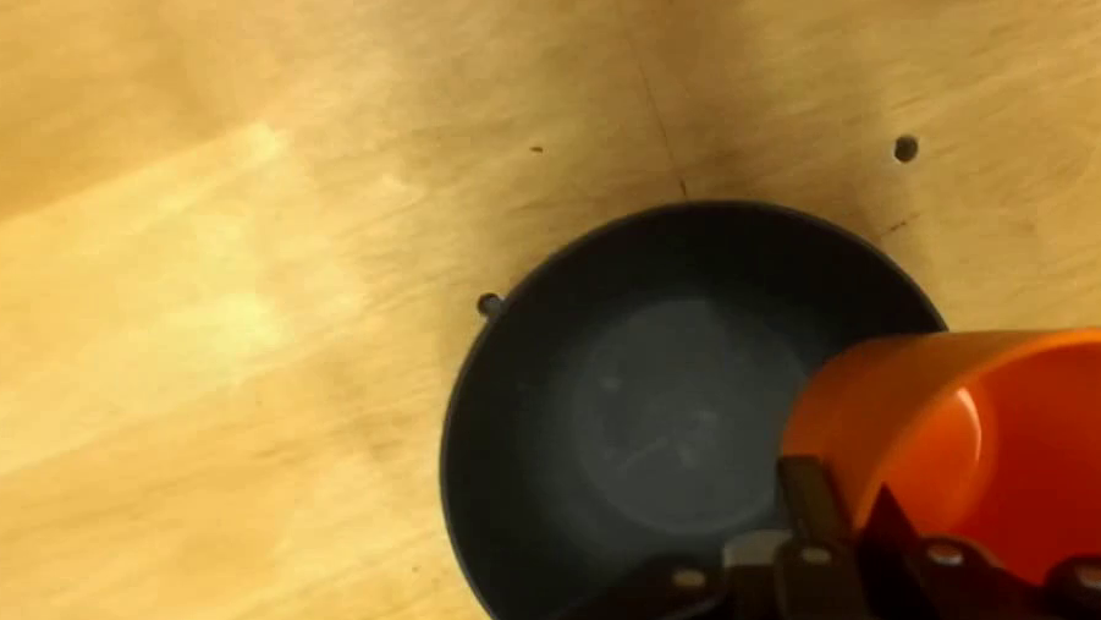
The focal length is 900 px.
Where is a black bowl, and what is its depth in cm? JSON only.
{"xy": [647, 355], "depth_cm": 33.7}
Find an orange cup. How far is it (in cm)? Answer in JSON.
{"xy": [1053, 443], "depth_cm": 22.0}
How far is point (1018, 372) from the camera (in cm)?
22.7
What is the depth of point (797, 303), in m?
0.32
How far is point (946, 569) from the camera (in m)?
0.12
